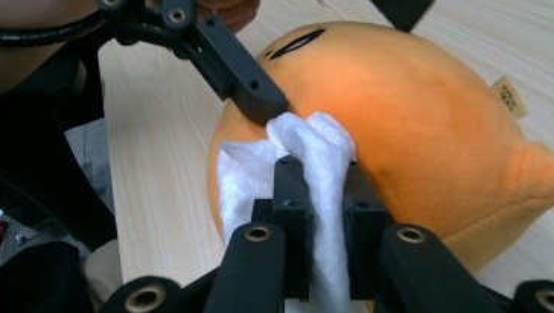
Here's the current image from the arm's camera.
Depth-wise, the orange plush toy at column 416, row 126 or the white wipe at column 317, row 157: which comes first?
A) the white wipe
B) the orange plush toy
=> A
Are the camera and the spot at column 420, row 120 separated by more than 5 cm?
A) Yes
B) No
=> A
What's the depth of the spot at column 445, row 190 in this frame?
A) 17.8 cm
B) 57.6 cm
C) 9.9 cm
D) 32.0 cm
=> C
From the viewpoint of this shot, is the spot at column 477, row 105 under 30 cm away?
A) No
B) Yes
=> B
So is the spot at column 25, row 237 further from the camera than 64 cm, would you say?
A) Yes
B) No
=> A
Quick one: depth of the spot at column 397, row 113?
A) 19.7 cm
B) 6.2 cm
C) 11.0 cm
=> C
